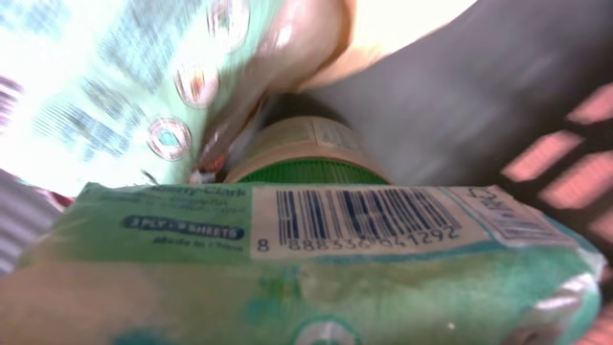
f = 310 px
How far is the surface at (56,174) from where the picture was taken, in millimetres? Measured from the camera, the surface at (56,174) is 97mm away.
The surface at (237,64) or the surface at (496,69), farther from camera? Comparing the surface at (237,64) with the surface at (496,69), the object at greater depth is the surface at (496,69).
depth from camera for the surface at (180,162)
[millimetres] The distance between the lens and the surface at (180,162) is 101mm.
